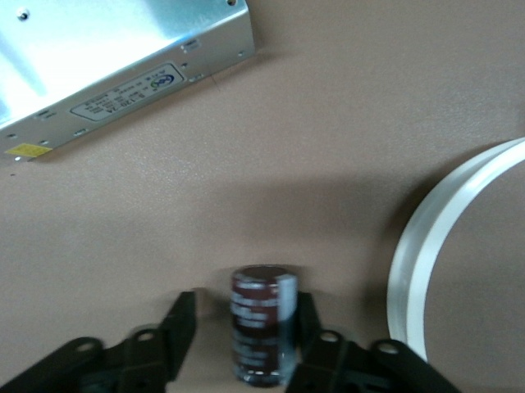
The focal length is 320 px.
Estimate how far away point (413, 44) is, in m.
0.152
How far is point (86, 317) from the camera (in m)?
0.163
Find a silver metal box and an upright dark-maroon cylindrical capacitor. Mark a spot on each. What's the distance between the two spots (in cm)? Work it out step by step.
Silver metal box: pixel (107, 57), depth ~ 11.9 cm
Upright dark-maroon cylindrical capacitor: pixel (262, 323), depth ~ 13.7 cm
Difference in the image plane ~ 12.2 cm
Depth difference = 13.7 - 11.9 = 1.8 cm
Distance = sqrt(difference in the image plane**2 + depth difference**2) = sqrt(12.2**2 + 1.8**2) = 12.3 cm
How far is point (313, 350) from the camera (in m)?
0.107
